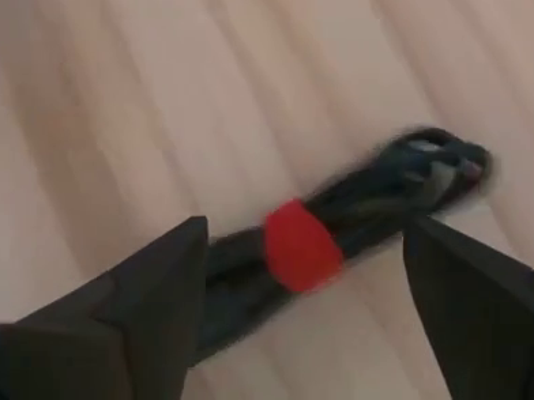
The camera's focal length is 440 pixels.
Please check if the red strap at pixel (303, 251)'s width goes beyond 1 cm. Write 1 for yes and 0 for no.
1
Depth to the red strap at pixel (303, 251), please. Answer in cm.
13.3 cm
